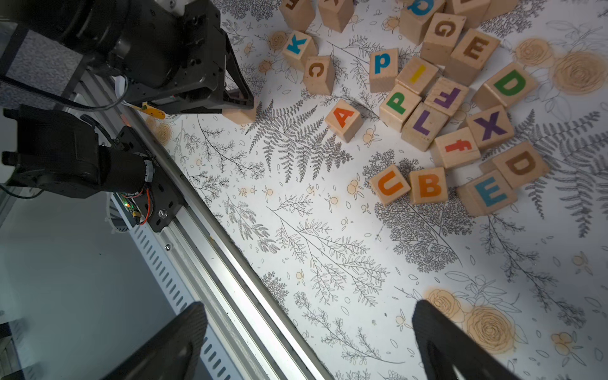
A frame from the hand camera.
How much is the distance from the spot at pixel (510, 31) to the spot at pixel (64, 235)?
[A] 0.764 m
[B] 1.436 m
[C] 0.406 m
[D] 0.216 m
[A]
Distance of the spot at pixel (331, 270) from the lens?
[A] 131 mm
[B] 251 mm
[B]
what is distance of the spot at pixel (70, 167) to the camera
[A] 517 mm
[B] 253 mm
[B]
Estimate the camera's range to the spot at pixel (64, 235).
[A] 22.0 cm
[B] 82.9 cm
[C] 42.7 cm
[C]
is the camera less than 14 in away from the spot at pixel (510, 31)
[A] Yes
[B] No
[A]
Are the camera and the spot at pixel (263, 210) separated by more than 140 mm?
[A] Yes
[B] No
[A]
